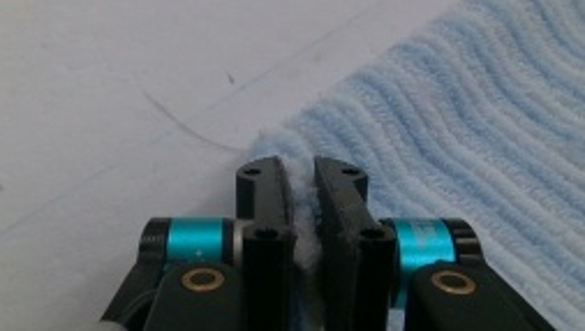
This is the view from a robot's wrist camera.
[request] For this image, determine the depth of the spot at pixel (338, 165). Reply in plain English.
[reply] The spot at pixel (338, 165) is at a depth of 101 millimetres.
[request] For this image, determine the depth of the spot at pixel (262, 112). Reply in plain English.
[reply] The spot at pixel (262, 112) is at a depth of 137 millimetres.
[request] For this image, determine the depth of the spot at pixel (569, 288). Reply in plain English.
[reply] The spot at pixel (569, 288) is at a depth of 107 millimetres.
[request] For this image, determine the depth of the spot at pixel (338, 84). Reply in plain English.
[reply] The spot at pixel (338, 84) is at a depth of 146 millimetres.
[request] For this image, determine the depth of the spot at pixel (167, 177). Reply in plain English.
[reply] The spot at pixel (167, 177) is at a depth of 119 millimetres.
